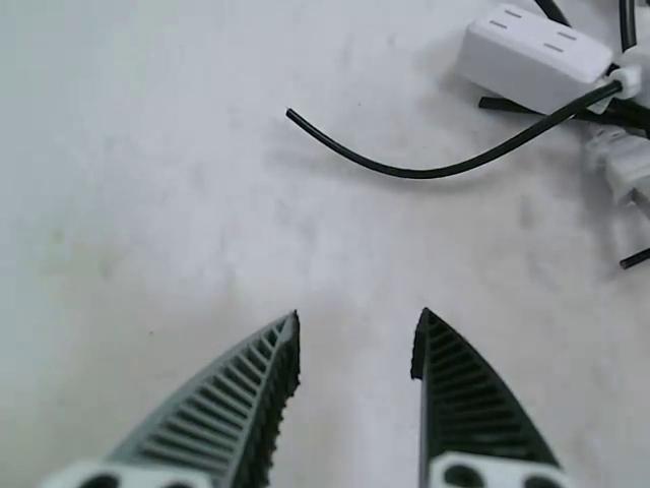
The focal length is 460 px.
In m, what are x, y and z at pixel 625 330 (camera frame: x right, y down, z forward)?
(0.099, 0.029, 0.152)

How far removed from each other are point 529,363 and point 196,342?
119mm

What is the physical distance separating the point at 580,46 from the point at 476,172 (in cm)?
5.5

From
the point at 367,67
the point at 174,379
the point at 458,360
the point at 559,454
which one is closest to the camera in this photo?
the point at 458,360

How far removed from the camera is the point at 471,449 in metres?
0.082

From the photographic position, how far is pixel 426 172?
177 mm

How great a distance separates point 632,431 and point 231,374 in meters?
0.126

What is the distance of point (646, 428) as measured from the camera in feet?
0.464

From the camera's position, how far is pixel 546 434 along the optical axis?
0.145 meters

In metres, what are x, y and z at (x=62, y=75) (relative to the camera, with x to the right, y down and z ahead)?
(-0.134, -0.086, 0.235)

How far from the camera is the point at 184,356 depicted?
173 mm

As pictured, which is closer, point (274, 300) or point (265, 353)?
point (265, 353)

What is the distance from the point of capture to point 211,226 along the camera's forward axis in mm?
190

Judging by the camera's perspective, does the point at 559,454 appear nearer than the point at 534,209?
Yes

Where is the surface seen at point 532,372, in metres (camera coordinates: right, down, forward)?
(0.068, 0.042, 0.152)

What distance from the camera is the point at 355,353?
163 millimetres

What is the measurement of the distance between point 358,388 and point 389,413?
0.013 m

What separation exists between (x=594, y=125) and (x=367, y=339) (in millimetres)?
119

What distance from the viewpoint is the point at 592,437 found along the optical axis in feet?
0.469

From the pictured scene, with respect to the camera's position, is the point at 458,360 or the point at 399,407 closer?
the point at 458,360

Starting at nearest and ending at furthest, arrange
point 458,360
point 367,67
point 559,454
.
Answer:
1. point 458,360
2. point 559,454
3. point 367,67

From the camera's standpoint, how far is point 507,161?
179 mm

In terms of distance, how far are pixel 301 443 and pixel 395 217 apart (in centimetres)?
8.9
